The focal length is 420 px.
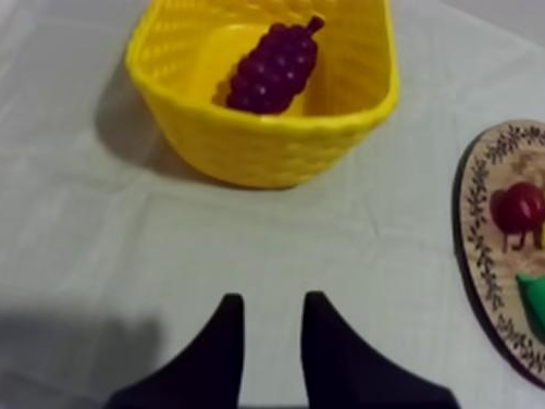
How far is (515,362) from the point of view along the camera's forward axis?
303mm

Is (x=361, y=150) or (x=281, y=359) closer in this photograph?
(x=281, y=359)

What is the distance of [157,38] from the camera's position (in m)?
0.318

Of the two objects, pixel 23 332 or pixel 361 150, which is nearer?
pixel 23 332

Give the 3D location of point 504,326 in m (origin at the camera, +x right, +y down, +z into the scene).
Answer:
(0.201, 0.105, 0.313)

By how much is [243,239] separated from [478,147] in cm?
25.1

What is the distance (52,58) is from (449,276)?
1.503ft

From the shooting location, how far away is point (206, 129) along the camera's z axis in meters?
0.277

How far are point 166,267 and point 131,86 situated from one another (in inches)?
7.55

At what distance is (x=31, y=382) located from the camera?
0.263 m

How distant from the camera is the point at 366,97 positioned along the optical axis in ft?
1.032

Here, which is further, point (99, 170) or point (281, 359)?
point (99, 170)

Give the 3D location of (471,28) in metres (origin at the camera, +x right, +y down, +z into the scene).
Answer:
(0.274, -0.241, 0.495)

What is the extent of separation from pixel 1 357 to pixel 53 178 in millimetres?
163

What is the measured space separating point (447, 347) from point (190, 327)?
20.5cm

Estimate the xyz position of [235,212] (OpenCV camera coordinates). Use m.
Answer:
(-0.030, 0.007, 0.346)

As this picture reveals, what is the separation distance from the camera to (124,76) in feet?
1.308

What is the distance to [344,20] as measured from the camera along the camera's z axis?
37.6 centimetres

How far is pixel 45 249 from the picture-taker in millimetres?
314

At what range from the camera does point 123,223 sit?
13.08 inches

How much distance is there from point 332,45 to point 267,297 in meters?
0.251
